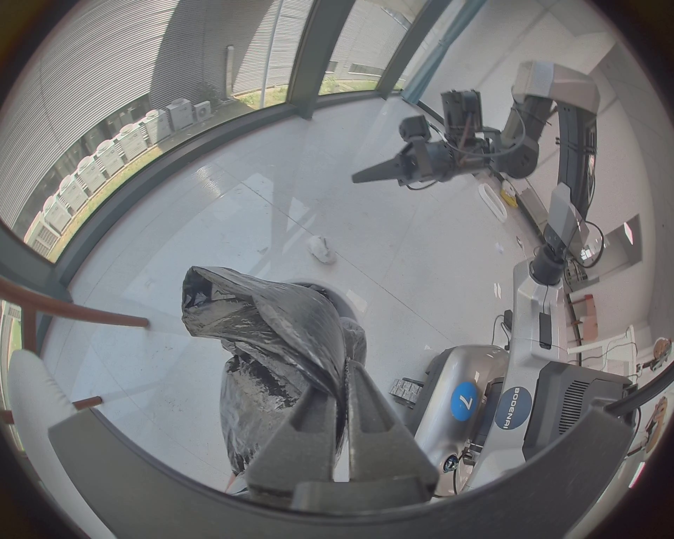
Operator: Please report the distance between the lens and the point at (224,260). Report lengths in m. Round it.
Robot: The depth is 0.49 metres.
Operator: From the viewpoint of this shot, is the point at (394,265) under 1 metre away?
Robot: yes
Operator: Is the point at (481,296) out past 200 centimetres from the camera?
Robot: no
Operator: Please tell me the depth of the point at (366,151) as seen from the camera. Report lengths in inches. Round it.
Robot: Depth: 36 inches.
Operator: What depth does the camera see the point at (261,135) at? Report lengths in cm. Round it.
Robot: Roughly 69 centimetres.
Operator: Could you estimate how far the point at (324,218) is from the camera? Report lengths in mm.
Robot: Depth: 655 millimetres.
